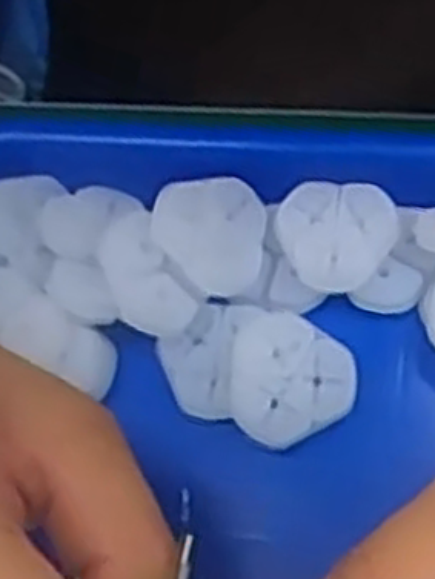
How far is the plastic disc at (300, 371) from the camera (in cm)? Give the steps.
Edges: (283, 311), (283, 449)
Real size ≈ 4.0 cm
Size in the image = 449 − 311 = 138 px
Focal length ≈ 1080 px
Distance from the camera = focal length × real size / size in the image = 1080 × 4.0 / 138 = 31.3 cm
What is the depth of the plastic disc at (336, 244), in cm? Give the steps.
Edges: (274, 234), (399, 234)
Real size ≈ 3.8 cm
Size in the image = 399 − 274 = 125 px
Distance from the camera = focal length × real size / size in the image = 1080 × 3.8 / 125 = 32.8 cm
